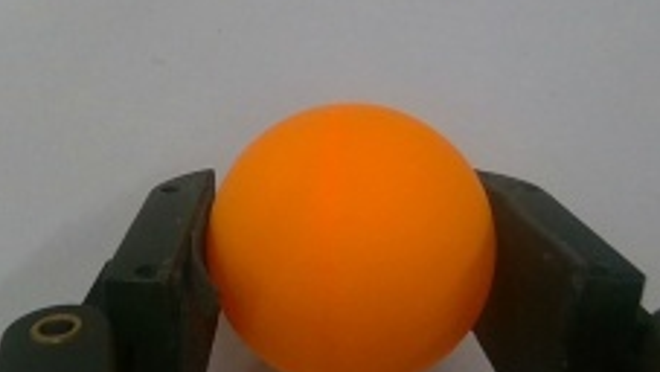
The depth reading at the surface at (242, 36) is 5.6 inches.
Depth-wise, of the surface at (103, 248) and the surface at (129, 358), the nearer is the surface at (129, 358).
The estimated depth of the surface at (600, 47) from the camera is 6.1 inches.
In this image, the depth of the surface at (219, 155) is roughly 5.0 inches.
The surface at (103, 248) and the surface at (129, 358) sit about 1.9 inches from each other.
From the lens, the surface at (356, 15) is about 5.8 inches away.
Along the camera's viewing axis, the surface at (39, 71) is 5.1 inches out.
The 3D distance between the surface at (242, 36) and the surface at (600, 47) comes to 3.3 inches.
